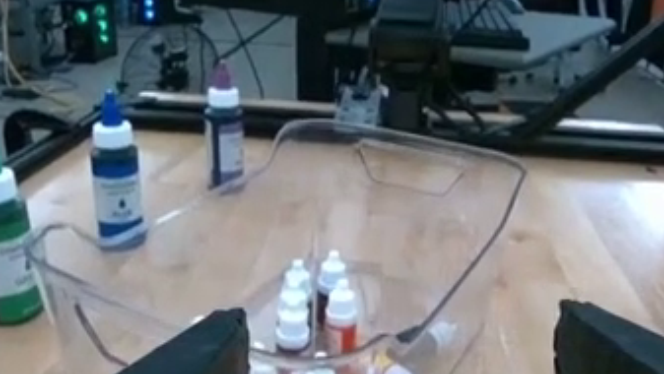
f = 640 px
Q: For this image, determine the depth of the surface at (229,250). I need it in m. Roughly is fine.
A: Roughly 0.49m
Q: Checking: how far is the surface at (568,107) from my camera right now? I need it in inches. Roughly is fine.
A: Roughly 29in
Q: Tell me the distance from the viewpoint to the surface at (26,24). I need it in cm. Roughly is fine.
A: Roughly 346cm
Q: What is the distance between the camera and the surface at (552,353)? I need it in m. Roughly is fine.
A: Roughly 0.38m
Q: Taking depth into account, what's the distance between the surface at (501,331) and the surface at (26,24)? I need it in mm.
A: Roughly 3647mm
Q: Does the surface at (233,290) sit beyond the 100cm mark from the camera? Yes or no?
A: No
